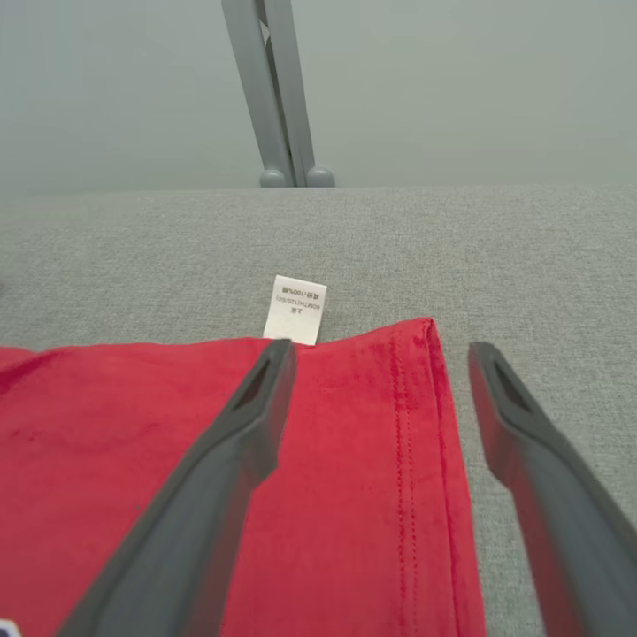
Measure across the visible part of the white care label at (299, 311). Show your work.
True span ≈ 2.6 cm
Opposite edges: (270, 305), (321, 316)
Span in the image = sqrt((321 - 270)^2 + (316 - 305)^2) = 52 px
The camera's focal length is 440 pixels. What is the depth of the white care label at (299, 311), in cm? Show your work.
Distance from the camera = focal length * true span / span in the image = 440 * 2.6 / 52 = 22.0 cm
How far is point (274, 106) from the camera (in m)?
0.563
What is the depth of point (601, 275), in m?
0.249
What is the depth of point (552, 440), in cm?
7.7
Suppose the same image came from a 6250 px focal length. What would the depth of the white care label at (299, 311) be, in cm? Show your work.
Distance from the camera = focal length * true span / span in the image = 6250 * 2.6 / 52 = 312.5 cm
